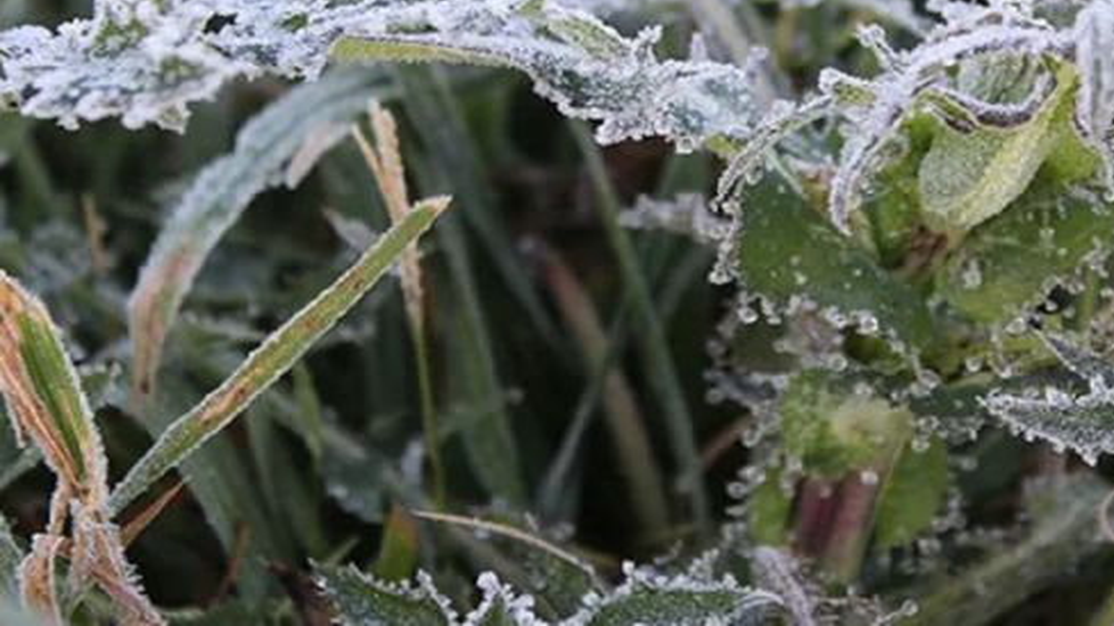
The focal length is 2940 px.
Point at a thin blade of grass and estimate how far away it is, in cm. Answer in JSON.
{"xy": [411, 272], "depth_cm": 37.4}
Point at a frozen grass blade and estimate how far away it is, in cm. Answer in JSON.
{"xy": [648, 333], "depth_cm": 41.0}
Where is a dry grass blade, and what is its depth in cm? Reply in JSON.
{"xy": [274, 356], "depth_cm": 34.0}
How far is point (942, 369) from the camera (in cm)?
35.4
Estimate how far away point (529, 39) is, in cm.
32.4
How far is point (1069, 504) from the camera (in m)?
0.383
